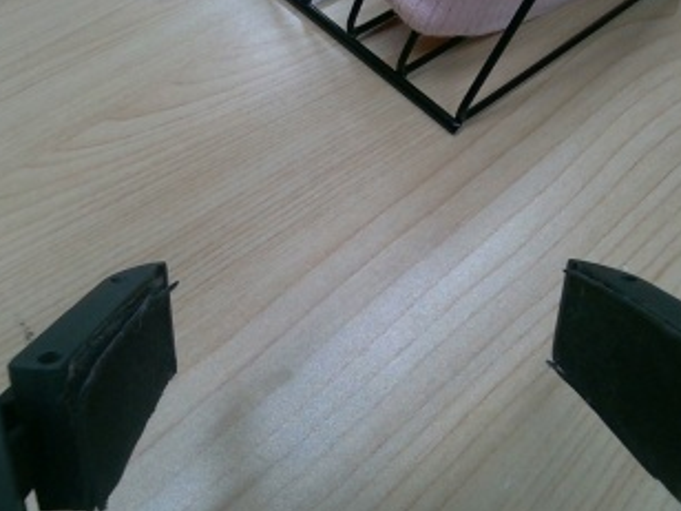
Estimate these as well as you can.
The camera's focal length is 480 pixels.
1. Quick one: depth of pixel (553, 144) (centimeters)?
About 18 cm.
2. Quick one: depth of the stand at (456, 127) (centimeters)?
About 18 cm.
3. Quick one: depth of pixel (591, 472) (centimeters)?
About 13 cm.
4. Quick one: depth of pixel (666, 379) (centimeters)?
About 7 cm.
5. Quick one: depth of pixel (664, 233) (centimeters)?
About 17 cm.
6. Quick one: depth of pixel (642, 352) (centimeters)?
About 8 cm.
